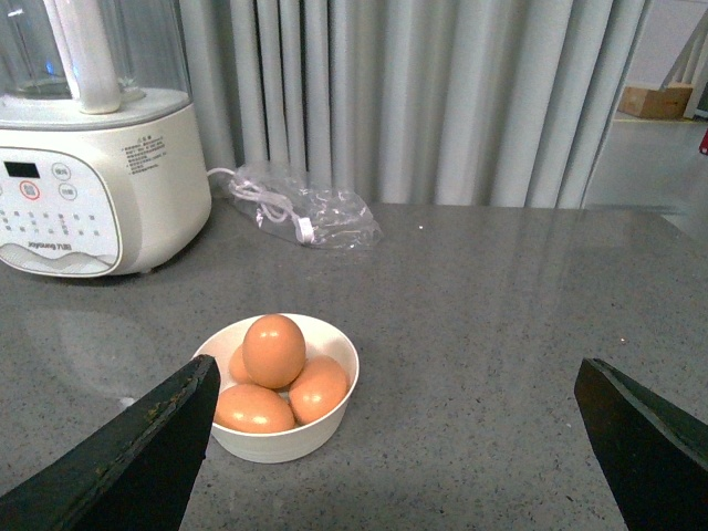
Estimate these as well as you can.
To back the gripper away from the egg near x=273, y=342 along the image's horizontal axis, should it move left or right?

right

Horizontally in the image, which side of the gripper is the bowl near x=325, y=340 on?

left

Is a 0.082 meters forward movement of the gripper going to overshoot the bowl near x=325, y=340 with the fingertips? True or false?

false

